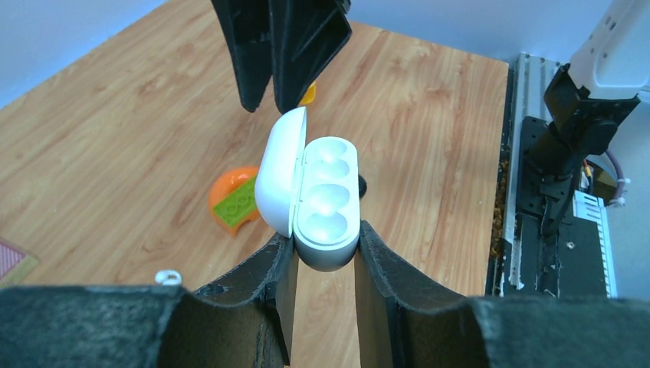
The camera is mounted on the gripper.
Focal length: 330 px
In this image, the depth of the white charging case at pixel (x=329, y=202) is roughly 13 cm.
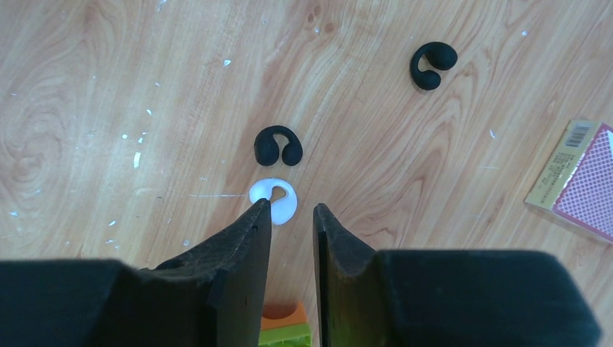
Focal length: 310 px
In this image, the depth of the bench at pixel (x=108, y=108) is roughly 16 cm.
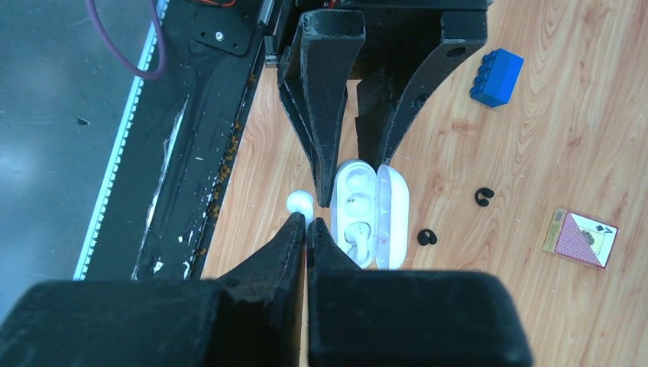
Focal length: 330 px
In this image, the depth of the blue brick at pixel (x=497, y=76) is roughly 43 cm.
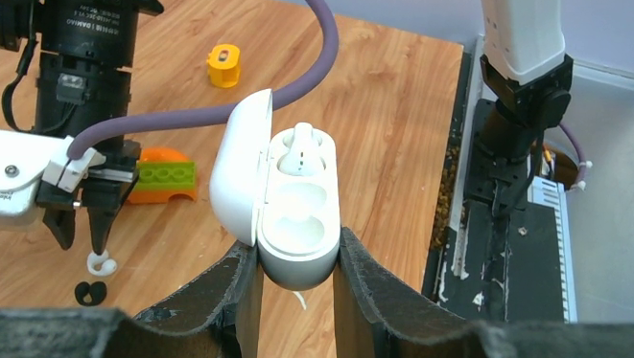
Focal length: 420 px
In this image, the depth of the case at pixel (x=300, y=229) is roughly 12 cm.
